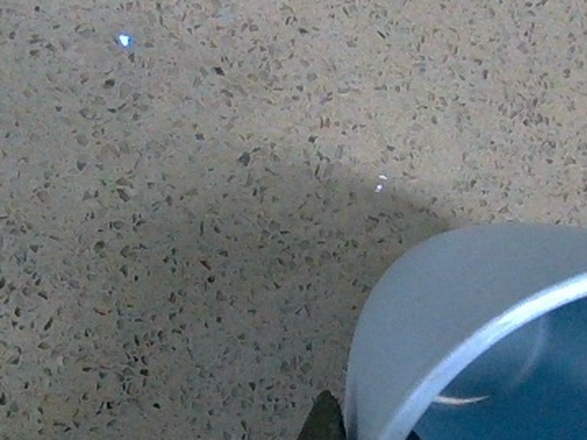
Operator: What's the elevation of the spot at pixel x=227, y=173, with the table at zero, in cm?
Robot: 0.0 cm
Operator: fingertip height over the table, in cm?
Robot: 7.4 cm
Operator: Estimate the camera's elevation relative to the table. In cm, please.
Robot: 16.9 cm
